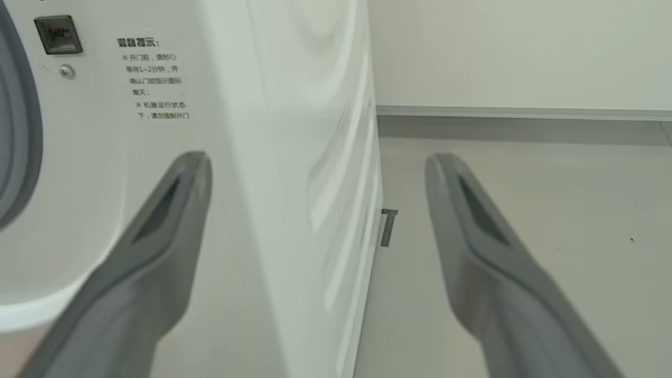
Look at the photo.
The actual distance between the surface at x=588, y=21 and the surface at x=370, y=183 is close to 16.3 inches.
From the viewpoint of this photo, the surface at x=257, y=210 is 12.4 inches away.
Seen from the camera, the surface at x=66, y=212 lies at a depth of 14.4 inches.
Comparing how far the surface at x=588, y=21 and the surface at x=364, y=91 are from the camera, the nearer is the surface at x=364, y=91.
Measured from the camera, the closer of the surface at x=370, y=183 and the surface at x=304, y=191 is the surface at x=304, y=191.
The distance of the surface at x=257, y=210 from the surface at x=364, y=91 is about 16.5 inches.
